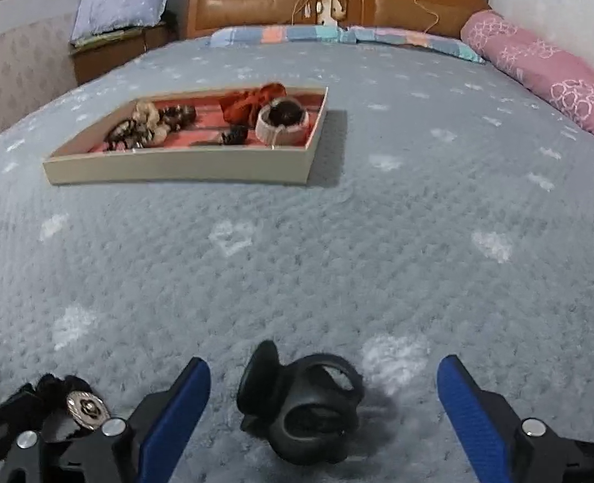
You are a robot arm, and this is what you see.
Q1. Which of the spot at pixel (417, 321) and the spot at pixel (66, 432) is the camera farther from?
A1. spot at pixel (417, 321)

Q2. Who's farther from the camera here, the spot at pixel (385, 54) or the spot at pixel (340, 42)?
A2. spot at pixel (340, 42)

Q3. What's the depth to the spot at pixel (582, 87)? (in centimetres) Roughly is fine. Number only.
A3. 61

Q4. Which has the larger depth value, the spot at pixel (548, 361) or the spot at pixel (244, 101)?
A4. spot at pixel (244, 101)

